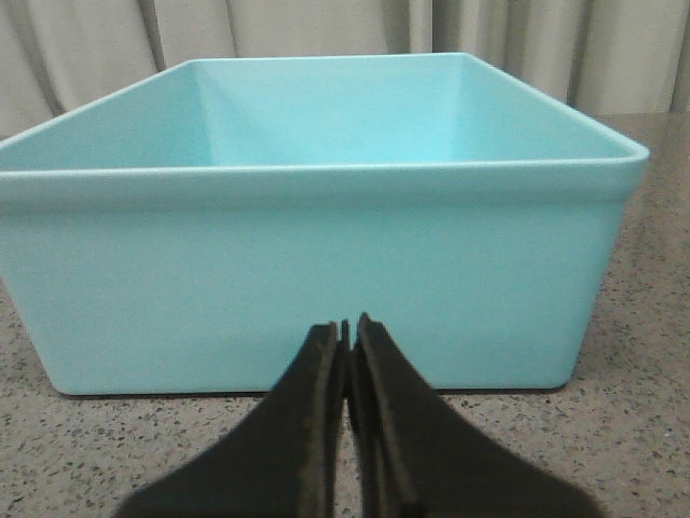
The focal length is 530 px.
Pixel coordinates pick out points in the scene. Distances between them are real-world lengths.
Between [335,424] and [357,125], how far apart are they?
39.9cm

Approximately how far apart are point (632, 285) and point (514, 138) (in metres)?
0.105

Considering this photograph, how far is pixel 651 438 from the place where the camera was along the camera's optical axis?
0.198 m

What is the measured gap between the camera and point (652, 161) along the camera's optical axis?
1.622 ft

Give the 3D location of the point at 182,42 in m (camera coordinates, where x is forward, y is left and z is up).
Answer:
(0.614, 0.188, 0.222)

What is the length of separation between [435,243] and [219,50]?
52.3 centimetres

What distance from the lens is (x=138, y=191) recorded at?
6.96 inches

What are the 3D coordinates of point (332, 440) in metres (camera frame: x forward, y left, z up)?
(0.096, 0.002, -0.037)

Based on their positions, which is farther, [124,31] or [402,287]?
[124,31]

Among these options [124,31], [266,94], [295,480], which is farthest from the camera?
[124,31]

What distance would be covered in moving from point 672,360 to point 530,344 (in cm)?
7.8

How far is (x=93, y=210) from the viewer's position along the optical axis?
0.593 ft

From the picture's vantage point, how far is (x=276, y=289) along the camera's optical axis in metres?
0.196

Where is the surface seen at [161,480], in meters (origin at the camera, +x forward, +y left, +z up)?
(0.060, 0.021, -0.028)

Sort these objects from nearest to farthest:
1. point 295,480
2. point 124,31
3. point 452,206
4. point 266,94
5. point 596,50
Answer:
point 295,480 < point 452,206 < point 266,94 < point 124,31 < point 596,50

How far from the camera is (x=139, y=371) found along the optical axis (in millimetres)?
217

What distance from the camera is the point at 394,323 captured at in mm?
204

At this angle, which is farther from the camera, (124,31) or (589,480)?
(124,31)

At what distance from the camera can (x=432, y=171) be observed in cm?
17.2

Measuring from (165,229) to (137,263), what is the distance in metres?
0.019

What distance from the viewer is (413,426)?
75 millimetres

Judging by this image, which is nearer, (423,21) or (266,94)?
(266,94)

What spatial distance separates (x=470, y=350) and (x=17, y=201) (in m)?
0.172
